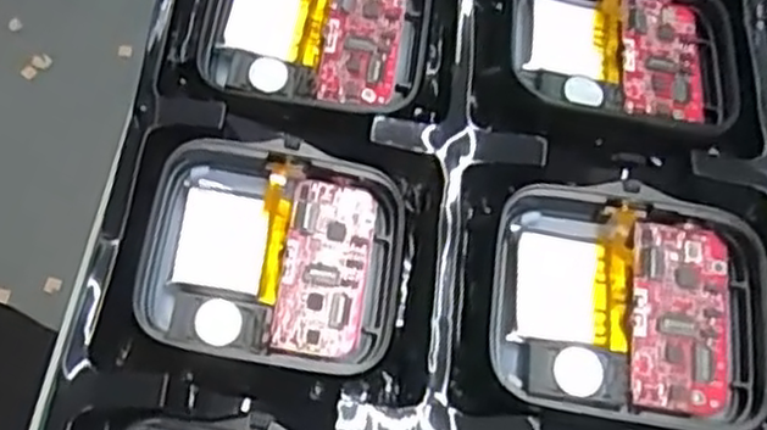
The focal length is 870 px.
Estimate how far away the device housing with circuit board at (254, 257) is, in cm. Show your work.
Endpoints: (138, 262), (402, 262)
Actual size ≈ 4.4 cm
Size in the image = 402 - 138 = 264 px
Depth = focal length × actual size / size in the image = 870 × 4.4 / 264 = 14.5 cm
